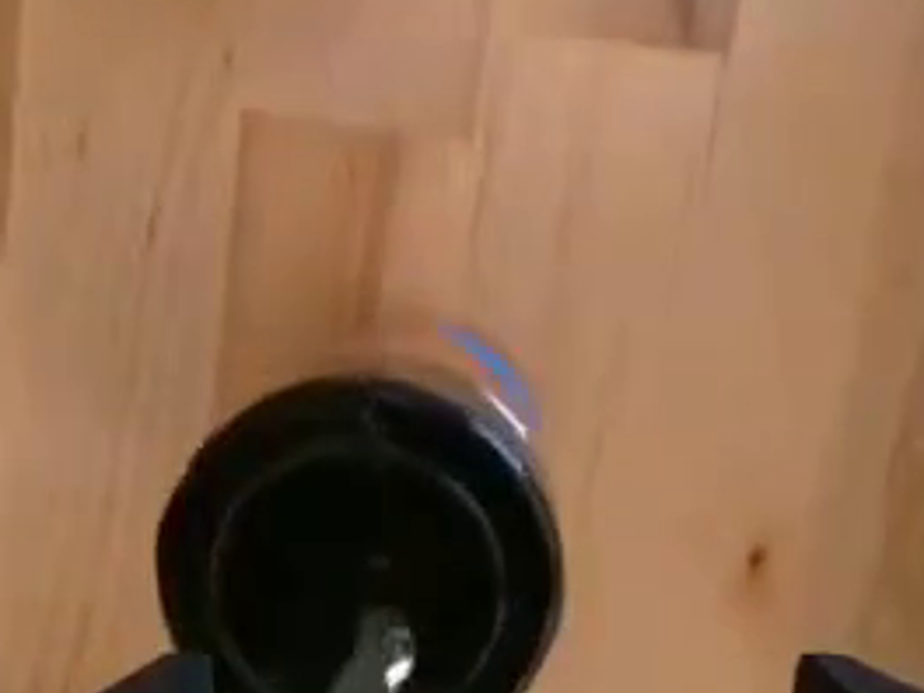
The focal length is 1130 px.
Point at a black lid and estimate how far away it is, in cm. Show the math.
Position in the image: (362, 537)
Opposite edges: (171, 634), (547, 509)
Apparent span = √((547 - 171)² + (634 - 509)²) = 396 px
True span ≈ 4.3 cm
Distance from the camera = focal length · true span / apparent span = 1130 · 4.3 / 396 = 12.3 cm
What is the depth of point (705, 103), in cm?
20.5
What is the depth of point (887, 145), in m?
0.203
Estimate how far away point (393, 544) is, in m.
0.118
